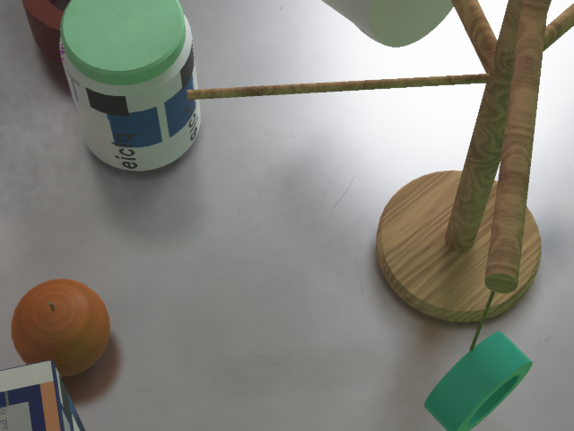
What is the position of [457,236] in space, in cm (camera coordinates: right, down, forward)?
(11.2, 1.4, 77.8)

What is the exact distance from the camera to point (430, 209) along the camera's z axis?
0.81 m

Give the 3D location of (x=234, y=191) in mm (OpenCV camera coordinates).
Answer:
(-37, -17, 833)

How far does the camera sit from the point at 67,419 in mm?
625

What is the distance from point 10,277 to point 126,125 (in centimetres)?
13.2

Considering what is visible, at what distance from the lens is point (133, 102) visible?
759 mm

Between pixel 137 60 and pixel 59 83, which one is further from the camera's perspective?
pixel 59 83

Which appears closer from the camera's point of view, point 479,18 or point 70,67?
point 479,18

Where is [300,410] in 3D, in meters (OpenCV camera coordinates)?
(0.008, 0.125, 0.758)

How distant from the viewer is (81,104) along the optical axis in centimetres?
78.4

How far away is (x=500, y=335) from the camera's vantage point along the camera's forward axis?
524 mm

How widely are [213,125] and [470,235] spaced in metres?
0.21

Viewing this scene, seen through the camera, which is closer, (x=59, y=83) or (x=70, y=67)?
(x=70, y=67)

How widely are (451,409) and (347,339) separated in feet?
0.89

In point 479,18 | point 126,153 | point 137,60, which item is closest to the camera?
point 479,18

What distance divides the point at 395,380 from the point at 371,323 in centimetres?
4.2

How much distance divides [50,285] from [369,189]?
0.771ft

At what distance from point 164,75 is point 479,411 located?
1.066ft

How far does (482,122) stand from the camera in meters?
0.66

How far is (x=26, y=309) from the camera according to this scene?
73.3cm

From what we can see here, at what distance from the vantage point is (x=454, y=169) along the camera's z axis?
843 mm

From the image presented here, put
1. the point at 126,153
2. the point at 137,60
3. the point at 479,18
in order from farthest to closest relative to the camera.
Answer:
the point at 126,153 → the point at 137,60 → the point at 479,18

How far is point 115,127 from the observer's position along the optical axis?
786 millimetres
